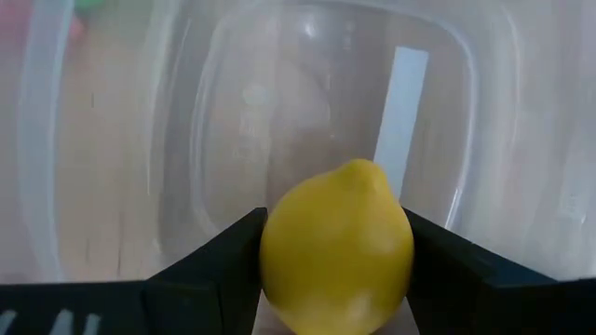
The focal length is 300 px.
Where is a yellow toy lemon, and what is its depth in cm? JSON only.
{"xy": [337, 246], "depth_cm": 7.5}
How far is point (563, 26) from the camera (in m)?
0.114
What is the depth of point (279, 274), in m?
0.080
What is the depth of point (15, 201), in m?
0.128
